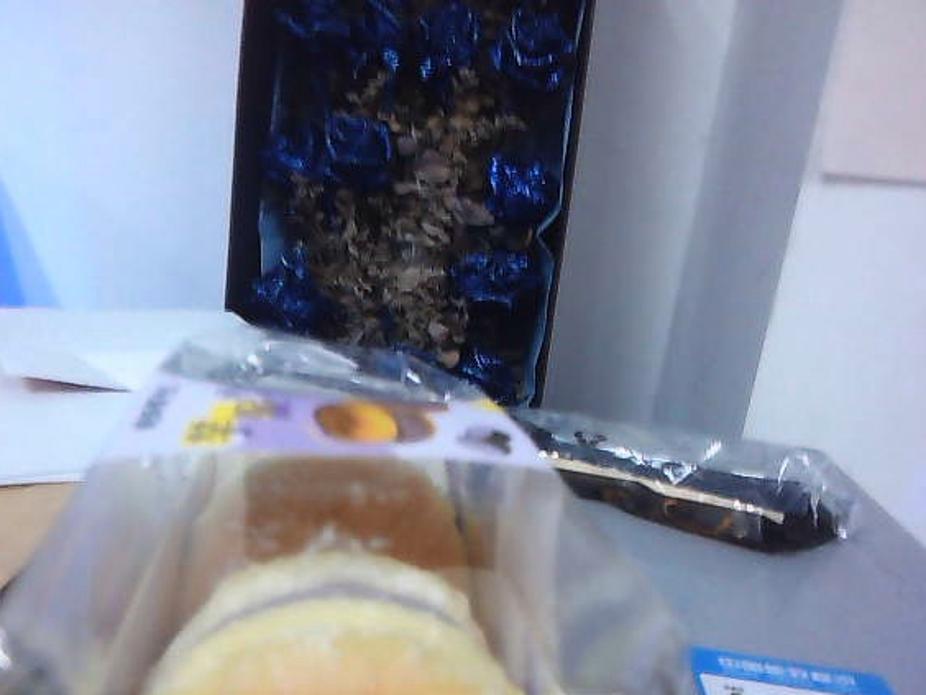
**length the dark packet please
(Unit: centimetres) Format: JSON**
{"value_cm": 9.3}

